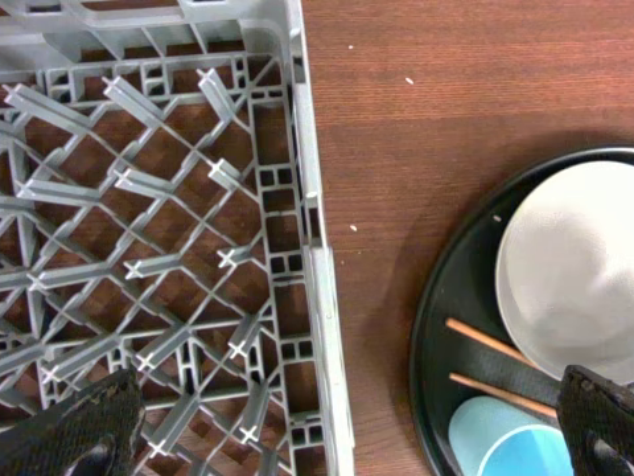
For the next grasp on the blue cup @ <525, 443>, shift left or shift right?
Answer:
Right.
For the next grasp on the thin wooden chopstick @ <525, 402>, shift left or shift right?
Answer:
Right.
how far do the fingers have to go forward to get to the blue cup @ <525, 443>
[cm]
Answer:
~14cm.
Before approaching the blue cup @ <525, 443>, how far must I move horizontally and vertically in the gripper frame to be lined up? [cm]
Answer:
13cm right, 20cm down.
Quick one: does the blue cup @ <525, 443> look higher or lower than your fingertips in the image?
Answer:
Lower.
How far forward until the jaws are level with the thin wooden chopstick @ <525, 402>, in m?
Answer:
~0.19m.
